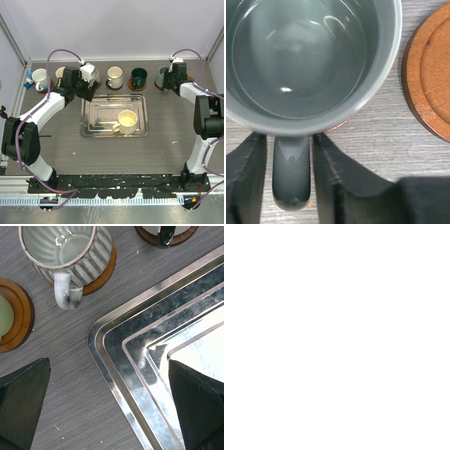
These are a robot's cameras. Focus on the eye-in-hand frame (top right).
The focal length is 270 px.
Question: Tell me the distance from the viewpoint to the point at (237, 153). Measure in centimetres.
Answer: 10.3 centimetres

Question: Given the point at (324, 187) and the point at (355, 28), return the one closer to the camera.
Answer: the point at (324, 187)

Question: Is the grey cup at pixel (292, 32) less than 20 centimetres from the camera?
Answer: yes

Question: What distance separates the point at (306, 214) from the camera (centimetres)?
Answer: 20.3 centimetres

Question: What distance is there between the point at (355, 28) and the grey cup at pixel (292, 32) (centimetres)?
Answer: 3.5 centimetres

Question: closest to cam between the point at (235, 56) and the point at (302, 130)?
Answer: the point at (302, 130)

